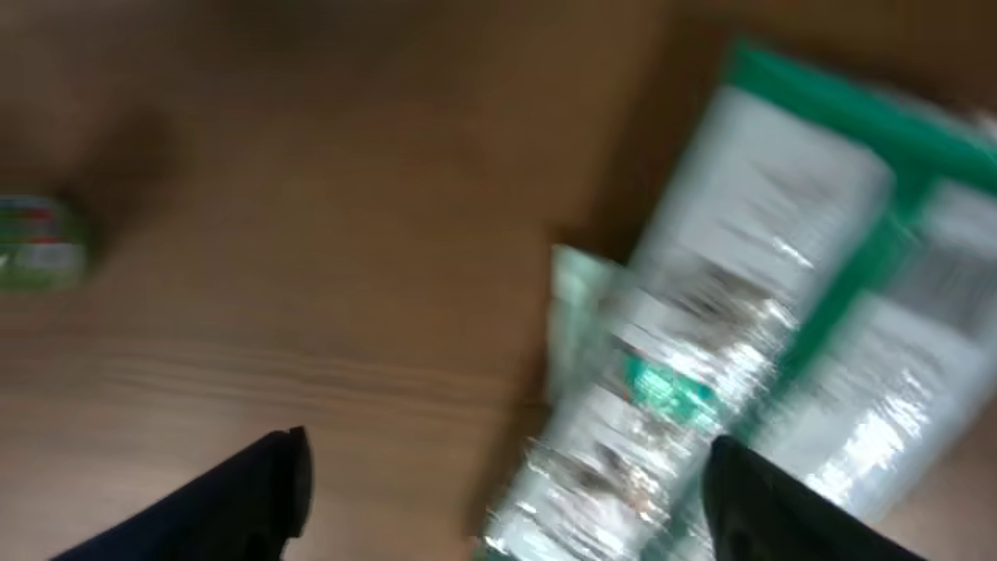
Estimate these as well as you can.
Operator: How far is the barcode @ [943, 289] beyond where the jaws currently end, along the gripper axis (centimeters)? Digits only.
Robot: 9.6
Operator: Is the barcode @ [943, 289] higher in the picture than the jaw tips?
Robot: yes
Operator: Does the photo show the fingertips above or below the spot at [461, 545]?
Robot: above
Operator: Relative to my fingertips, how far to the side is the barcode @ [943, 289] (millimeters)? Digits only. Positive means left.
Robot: -165
